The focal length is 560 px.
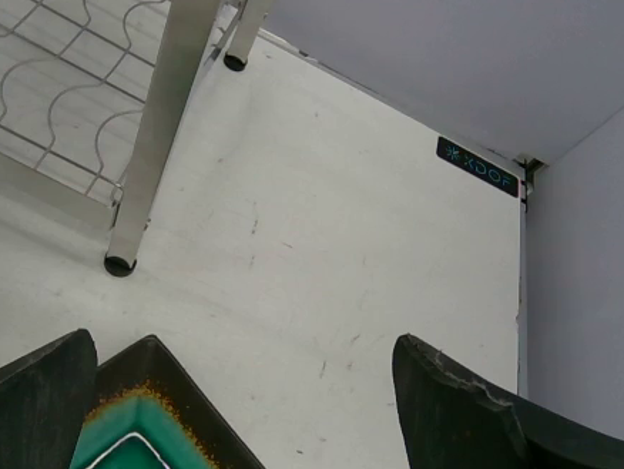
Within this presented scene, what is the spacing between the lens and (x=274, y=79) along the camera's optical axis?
0.588 m

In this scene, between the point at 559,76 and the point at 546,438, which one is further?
the point at 559,76

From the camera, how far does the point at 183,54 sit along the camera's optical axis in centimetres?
25.2

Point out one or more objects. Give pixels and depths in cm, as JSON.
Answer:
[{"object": "rack leg", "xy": [144, 177], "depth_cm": 32.0}]

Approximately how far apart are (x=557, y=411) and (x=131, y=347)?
38.8cm

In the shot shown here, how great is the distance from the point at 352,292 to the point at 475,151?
11.13 inches

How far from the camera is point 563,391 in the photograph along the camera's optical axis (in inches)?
20.50

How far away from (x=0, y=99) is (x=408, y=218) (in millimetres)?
379

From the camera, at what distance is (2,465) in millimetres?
90

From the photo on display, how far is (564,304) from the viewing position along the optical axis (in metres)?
0.576

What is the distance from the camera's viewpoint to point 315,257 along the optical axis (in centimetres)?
49.2

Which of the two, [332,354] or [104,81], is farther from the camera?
[104,81]

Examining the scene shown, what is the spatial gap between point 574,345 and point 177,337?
1.224 feet

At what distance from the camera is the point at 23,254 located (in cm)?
38.0

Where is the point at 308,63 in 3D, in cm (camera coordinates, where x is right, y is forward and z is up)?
(-0.5, 62.5, 18.4)

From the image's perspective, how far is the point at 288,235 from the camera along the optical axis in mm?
491

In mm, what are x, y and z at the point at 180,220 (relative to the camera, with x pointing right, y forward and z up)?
(-108, 452, 11)

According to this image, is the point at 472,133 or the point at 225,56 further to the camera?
the point at 472,133
